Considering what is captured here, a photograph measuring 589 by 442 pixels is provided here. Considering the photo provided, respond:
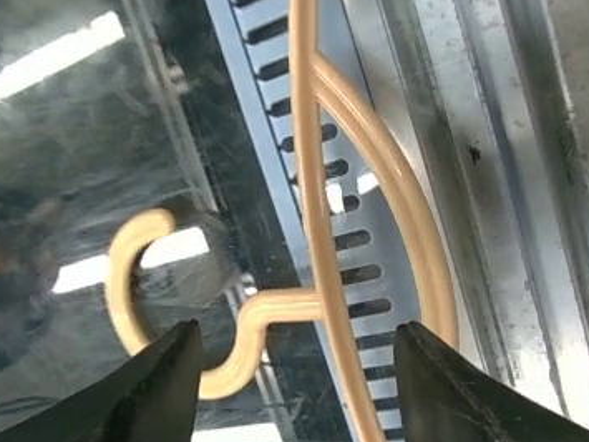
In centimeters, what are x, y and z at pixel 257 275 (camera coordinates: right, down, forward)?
(-1.2, 1.8, 20.9)

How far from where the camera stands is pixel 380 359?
0.200 m

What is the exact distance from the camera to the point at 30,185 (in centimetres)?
23.6

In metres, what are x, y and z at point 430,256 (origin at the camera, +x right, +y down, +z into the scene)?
(0.036, 0.009, 0.169)

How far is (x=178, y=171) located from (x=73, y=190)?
0.044 meters

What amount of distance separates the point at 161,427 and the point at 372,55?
0.117 meters

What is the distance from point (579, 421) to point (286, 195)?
4.24 inches

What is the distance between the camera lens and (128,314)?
226 millimetres

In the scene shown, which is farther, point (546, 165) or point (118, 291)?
point (118, 291)

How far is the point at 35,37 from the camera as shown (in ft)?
0.721

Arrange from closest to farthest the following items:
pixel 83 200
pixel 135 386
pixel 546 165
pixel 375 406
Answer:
pixel 135 386
pixel 546 165
pixel 375 406
pixel 83 200

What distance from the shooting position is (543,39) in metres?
0.163

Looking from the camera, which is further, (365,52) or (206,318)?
(206,318)

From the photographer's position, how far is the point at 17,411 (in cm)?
27.0

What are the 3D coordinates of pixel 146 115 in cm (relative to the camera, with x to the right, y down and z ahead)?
(-4.7, -3.4, 21.0)

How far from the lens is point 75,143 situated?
224 mm

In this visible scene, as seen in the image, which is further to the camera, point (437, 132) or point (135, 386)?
point (437, 132)

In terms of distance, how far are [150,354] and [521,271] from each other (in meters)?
0.106

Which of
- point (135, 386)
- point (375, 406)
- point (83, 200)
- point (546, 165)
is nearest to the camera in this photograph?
point (135, 386)

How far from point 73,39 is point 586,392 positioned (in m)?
0.191

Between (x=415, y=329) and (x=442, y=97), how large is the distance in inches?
2.66

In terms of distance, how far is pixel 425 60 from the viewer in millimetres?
174

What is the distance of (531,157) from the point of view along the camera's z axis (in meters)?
0.170
